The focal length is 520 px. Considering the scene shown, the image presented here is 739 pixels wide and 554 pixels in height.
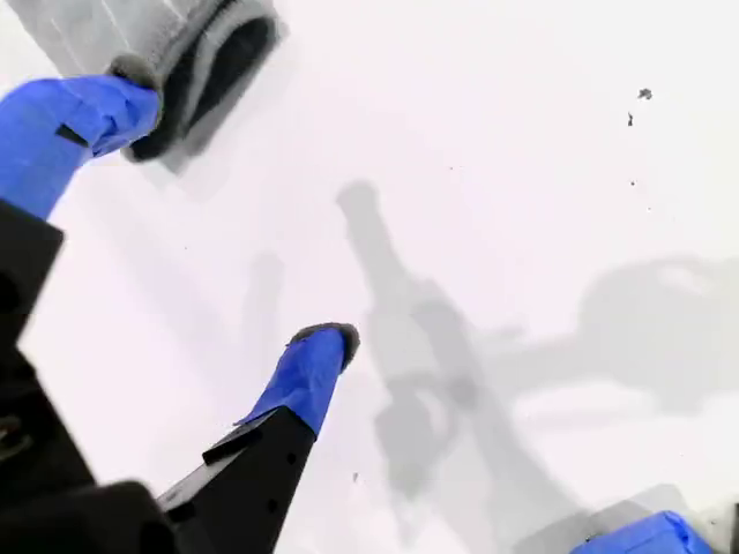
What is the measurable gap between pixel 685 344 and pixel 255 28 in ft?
0.67

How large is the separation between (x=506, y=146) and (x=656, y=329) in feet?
0.25

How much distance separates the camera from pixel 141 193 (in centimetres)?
29.1

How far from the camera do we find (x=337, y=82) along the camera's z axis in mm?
215

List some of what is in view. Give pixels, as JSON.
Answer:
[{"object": "towel", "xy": [198, 47]}]

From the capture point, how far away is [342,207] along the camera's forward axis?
219mm

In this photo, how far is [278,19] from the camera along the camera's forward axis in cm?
22.1

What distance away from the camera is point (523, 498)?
19.2 centimetres

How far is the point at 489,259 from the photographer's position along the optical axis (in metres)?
0.18

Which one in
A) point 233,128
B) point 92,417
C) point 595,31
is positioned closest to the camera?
point 595,31

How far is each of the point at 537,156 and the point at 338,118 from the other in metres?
0.09

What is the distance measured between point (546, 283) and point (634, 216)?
0.03 m

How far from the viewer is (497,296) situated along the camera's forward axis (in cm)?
18.6

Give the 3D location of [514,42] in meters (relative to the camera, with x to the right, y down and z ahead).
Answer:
(0.046, -0.076, 0.171)

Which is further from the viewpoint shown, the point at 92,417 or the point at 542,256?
the point at 92,417

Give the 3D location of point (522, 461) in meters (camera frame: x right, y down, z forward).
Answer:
(0.055, 0.068, 0.192)

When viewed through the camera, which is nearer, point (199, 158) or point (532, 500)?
point (532, 500)

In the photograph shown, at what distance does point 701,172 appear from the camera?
14.9 cm
